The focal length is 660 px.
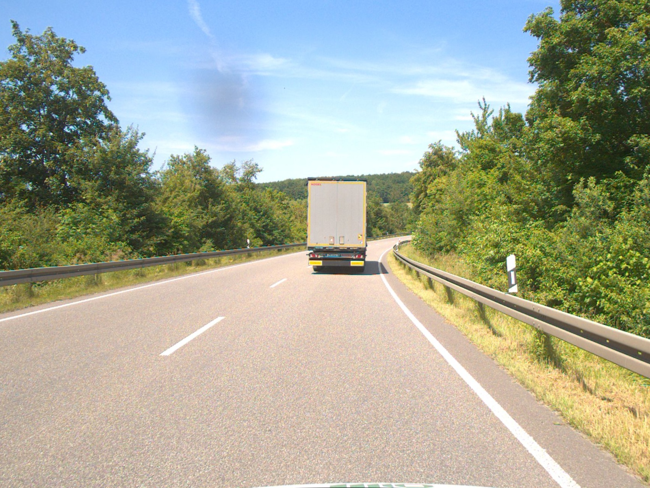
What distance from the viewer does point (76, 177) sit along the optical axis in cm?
3151

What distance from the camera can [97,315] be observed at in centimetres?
1305

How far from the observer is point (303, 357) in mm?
8500

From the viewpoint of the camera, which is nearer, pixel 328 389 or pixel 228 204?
pixel 328 389

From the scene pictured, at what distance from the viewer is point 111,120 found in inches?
1379

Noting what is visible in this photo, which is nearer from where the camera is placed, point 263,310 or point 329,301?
point 263,310

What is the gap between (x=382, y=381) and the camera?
7.11 metres

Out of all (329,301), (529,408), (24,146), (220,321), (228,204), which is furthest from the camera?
(228,204)

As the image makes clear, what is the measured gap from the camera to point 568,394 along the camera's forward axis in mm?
6145

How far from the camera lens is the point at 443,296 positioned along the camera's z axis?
52.9 ft

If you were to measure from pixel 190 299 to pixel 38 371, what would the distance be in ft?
29.4

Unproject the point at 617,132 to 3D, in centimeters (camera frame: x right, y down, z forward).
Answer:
(808, -293, 1782)

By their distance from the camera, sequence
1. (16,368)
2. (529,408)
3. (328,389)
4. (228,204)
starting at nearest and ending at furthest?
(529,408) < (328,389) < (16,368) < (228,204)

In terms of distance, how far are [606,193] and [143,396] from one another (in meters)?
13.8

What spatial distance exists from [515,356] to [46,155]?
1157 inches

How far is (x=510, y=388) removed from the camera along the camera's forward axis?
268 inches

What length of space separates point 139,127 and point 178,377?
26781 millimetres

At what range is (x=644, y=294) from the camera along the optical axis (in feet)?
37.6

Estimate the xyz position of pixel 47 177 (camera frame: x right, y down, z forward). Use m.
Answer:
(-13.63, -3.09, 32.65)

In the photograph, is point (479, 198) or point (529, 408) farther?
point (479, 198)

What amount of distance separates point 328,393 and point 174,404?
4.90 ft

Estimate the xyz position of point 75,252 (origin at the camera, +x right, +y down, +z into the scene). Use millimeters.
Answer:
(-9958, 321, 26565)

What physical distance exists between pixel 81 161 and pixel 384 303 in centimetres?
2144
